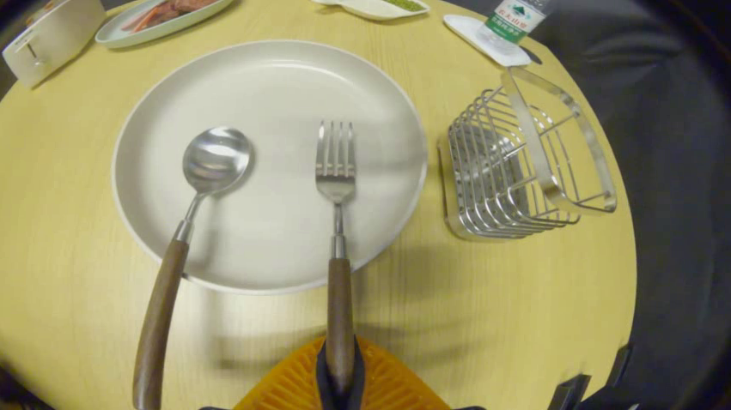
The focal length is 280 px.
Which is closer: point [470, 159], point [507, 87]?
Point [507, 87]

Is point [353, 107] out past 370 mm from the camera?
No

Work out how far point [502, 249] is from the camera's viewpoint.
About 219 mm

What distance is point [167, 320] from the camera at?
About 90 mm

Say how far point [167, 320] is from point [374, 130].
About 196 mm

